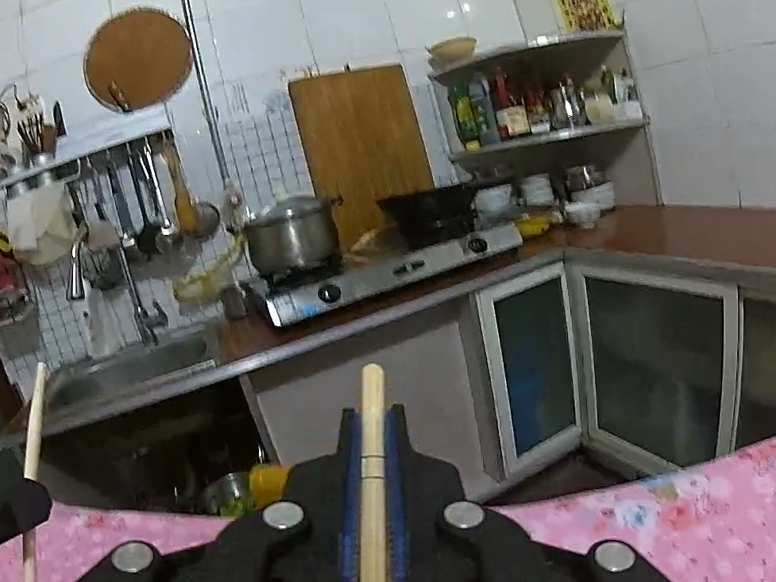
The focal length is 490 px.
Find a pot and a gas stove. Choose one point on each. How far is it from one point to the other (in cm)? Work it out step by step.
Pot: at (295, 235), depth ≈ 121.6 cm
Gas stove: at (290, 303), depth ≈ 111.5 cm
Gap across the image ≈ 16.9 cm
Depth gap = 121.6 − 111.5 = 10.1 cm
Straight-line distance = √(gap across the image² + depth gap²) = √(16.9² + 10.1²) = 19.7 cm
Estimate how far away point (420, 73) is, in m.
1.70
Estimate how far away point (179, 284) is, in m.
1.44
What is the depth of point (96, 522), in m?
0.49
